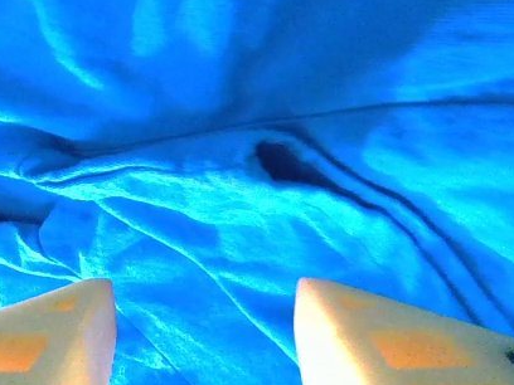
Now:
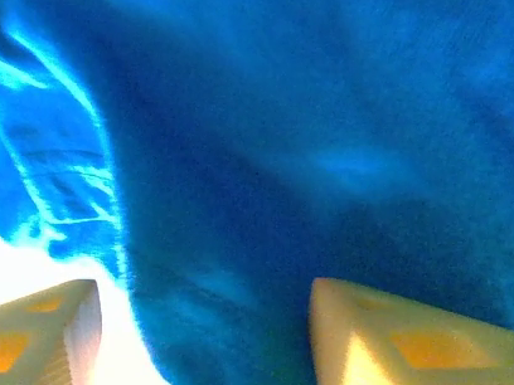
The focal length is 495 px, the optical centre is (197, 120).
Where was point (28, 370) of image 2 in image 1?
on the gripper
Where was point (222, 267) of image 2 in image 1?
out of view
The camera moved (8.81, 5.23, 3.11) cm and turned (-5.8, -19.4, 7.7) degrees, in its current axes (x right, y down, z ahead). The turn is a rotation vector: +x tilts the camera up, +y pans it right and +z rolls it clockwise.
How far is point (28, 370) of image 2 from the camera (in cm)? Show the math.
Same point in image 1: it moves with the camera, so can't triangulate
Estimated depth ≈ 6.0 cm
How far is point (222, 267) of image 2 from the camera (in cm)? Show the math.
Same point in image 1: out of view, so can't triangulate
Estimated depth ≈ 10.1 cm
